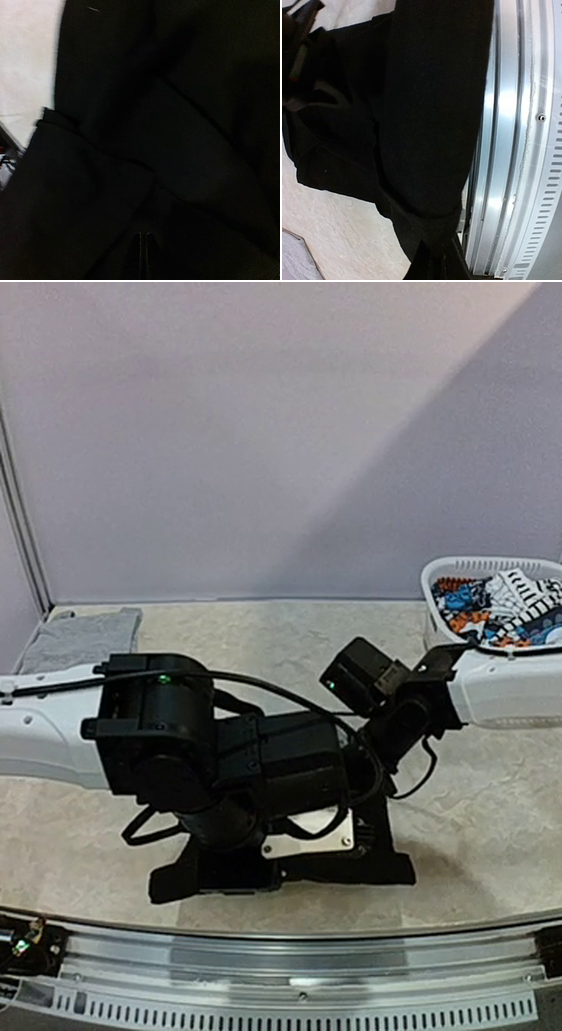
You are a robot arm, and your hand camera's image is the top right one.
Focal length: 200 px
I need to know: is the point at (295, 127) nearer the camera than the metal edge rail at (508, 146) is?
Nope.
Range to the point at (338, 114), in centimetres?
About 26.1 centimetres.
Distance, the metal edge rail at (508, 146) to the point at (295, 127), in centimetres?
About 31.6 centimetres.
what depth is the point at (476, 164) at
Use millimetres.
About 250 millimetres.
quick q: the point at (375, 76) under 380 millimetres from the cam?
Yep.
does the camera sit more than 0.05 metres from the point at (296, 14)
Yep.
